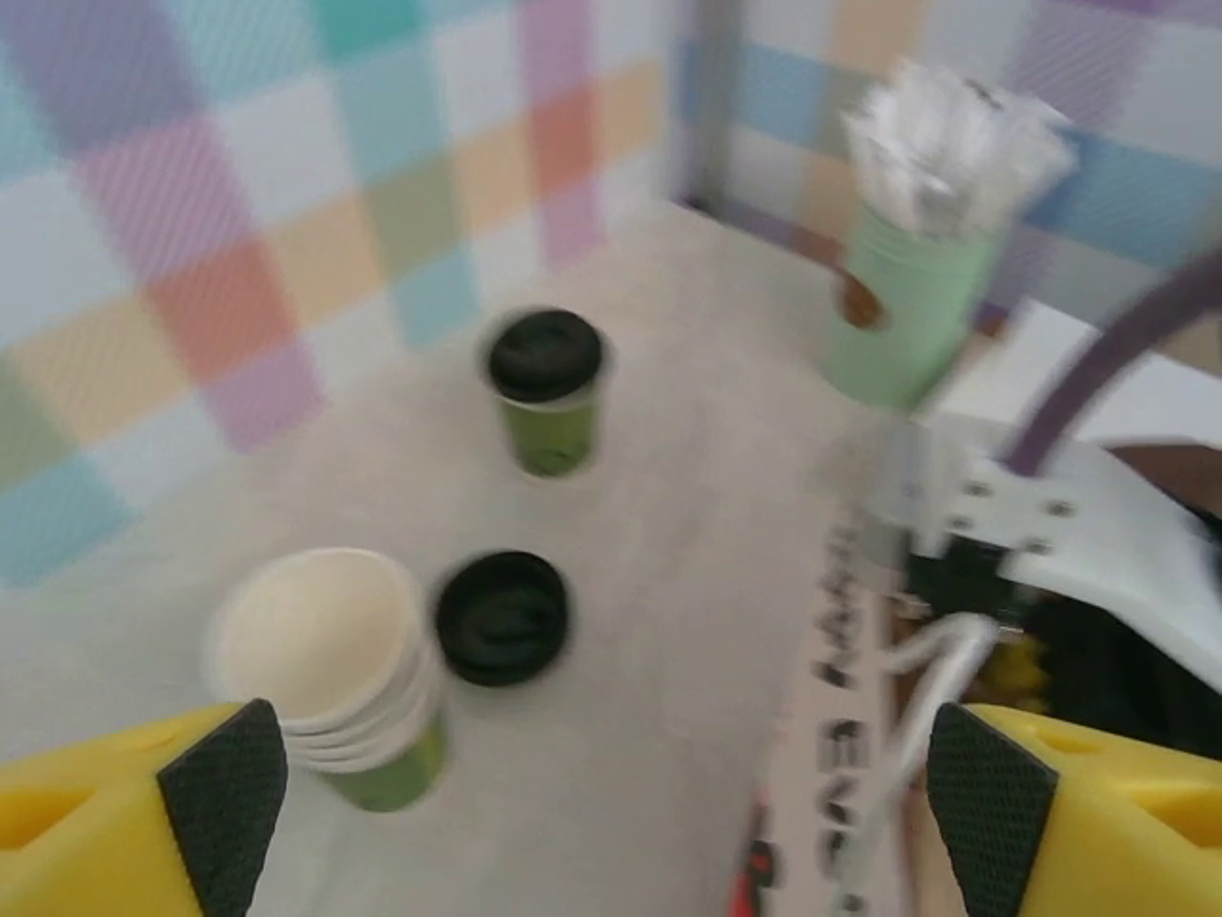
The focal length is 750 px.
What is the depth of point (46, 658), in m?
0.496
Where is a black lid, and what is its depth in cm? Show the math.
Location: (503, 610)
Edge pixels: (436, 618), (568, 618)
Size in the image = 568 − 436 = 132 px
Real size ≈ 8.2 cm
Distance from the camera = focal length × real size ÷ size in the image = 750 × 8.2 ÷ 132 = 46.6 cm
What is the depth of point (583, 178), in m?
0.757
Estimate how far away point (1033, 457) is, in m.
0.154
